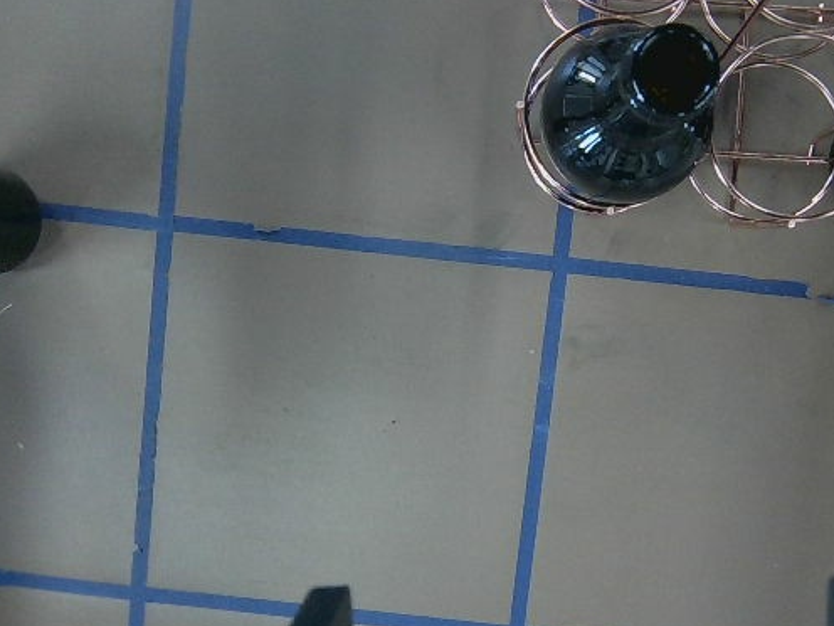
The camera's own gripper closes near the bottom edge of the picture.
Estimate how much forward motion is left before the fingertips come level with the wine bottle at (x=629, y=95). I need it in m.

0.077

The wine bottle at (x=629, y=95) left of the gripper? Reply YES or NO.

NO

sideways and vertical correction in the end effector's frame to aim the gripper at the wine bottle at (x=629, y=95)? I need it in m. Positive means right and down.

0.018, -0.116

